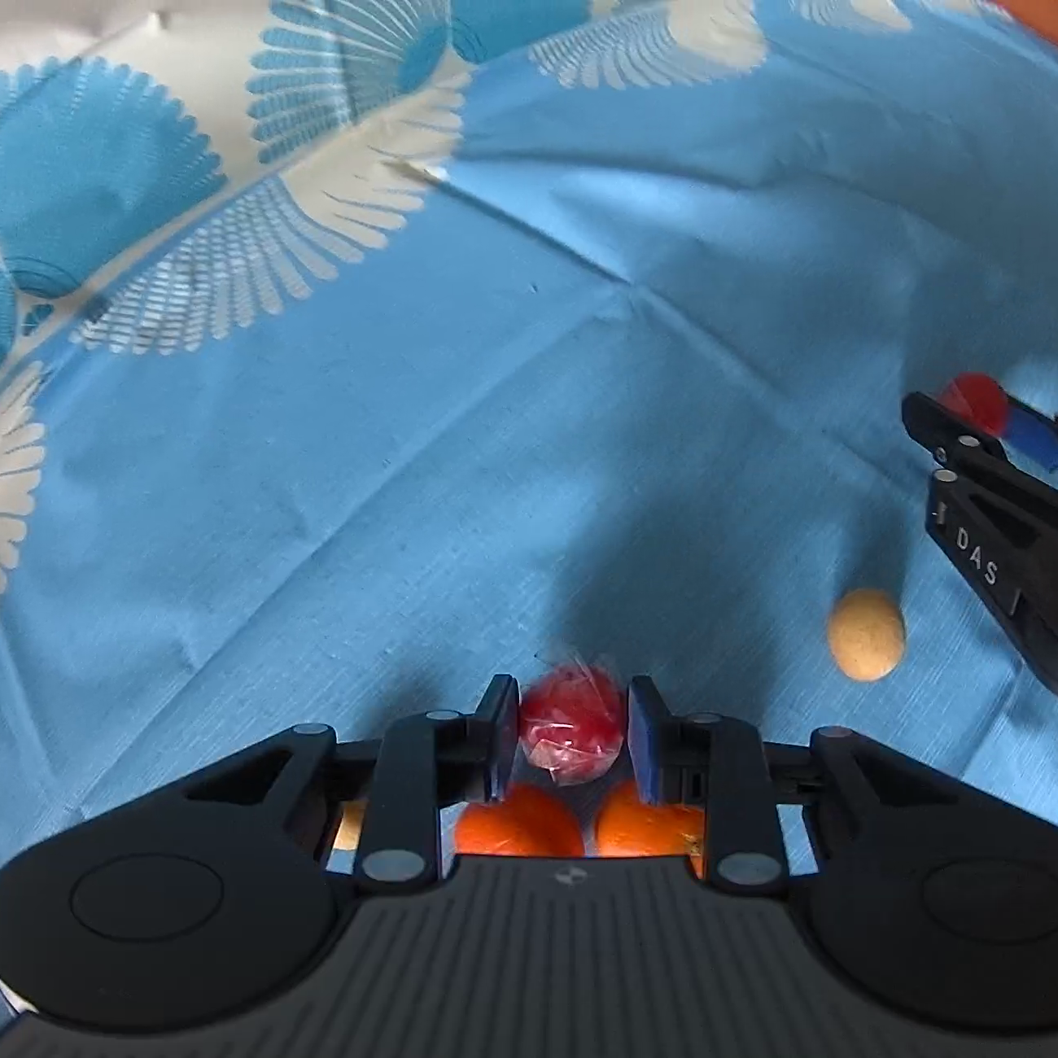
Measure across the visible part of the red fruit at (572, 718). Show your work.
Real size ~ 3.0 cm
Endpoints: (572, 663), (572, 783)
Size in pixels = 783 - 663 = 120 px
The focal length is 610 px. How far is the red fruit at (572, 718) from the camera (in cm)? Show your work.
Depth = focal length * real size / size in pixels = 610 * 3.0 / 120 = 15.2 cm
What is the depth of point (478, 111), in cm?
28.3
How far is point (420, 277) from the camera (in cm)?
23.9
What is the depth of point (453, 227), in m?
0.250
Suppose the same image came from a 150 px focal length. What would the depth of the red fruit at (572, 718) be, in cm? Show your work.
Depth = focal length * real size / size in pixels = 150 * 3.0 / 120 = 3.8 cm
